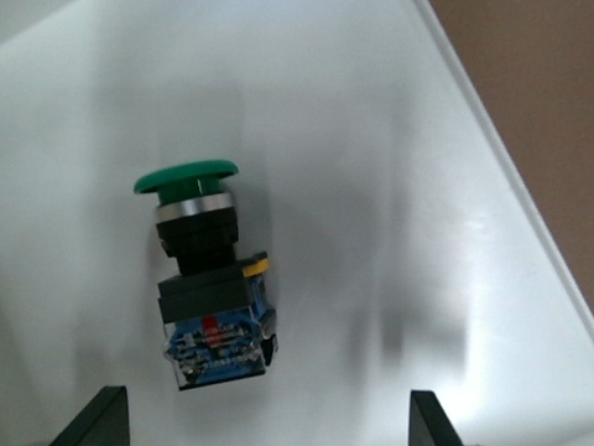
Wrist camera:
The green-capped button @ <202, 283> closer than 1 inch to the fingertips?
no

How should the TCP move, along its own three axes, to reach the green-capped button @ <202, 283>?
left 2.6 cm, then up 3.9 cm, then forward 1.2 cm

